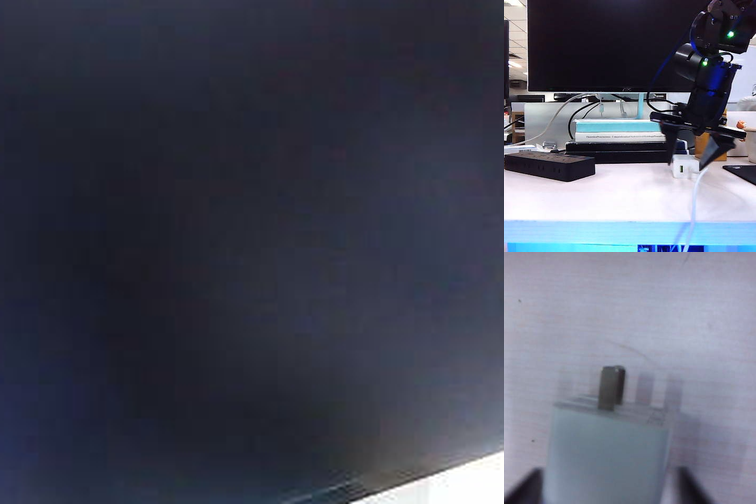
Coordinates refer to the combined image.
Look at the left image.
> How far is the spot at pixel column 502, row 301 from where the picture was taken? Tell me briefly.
0.55 m, roughly.
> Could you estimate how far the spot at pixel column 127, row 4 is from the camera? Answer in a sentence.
It's 0.36 m away.
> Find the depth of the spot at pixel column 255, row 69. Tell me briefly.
About 0.40 m.
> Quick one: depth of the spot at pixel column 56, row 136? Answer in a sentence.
It's 0.35 m away.
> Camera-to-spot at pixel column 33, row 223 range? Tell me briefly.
About 0.36 m from the camera.
